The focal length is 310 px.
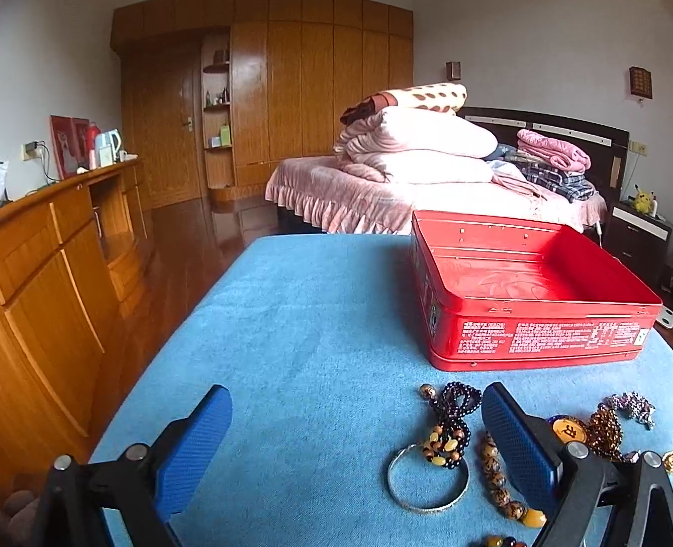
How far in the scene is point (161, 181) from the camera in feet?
10.633

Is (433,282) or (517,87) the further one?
(517,87)

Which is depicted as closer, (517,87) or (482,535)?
(482,535)

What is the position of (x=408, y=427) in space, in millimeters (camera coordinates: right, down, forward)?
(47, 100, 180)

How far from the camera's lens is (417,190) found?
1097 millimetres

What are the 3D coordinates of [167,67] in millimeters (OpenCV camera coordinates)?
(-2041, -2483, 2653)

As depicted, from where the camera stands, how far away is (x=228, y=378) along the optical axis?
226mm

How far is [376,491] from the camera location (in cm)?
14.0

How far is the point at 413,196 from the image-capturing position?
100.9 cm

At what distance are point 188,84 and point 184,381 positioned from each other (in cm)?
392.7

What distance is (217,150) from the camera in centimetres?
312.5

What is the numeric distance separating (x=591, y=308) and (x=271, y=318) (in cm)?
29.2

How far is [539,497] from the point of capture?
0.162 ft

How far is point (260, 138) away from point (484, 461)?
3.466 m

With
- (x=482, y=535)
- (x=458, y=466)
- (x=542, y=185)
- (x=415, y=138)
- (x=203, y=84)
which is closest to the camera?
(x=482, y=535)

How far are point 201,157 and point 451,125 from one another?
122.15 inches

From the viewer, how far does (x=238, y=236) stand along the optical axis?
2.241 m

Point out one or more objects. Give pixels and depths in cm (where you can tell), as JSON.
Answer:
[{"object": "silver bangle", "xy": [427, 480]}, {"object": "blue cloth-covered table", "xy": [282, 357], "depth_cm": 24.9}, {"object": "wooden sideboard", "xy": [30, 276]}]
